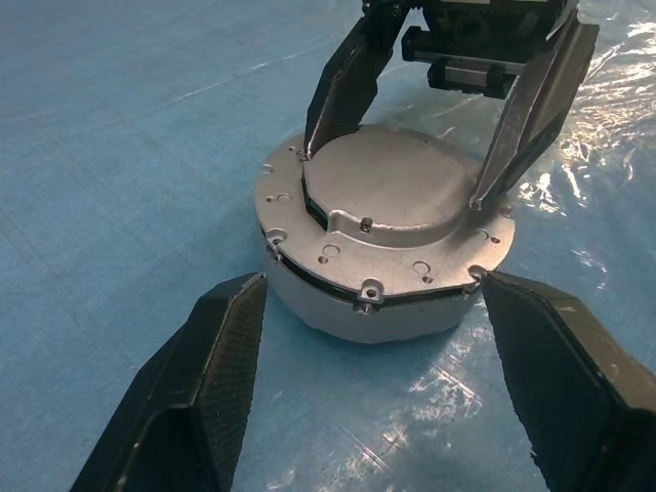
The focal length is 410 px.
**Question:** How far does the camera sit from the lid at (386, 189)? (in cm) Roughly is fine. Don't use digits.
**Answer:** Fourteen centimetres.

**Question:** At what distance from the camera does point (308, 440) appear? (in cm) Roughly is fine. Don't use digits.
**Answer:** Thirteen centimetres.

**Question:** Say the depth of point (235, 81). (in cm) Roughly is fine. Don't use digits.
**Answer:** Twenty-eight centimetres.

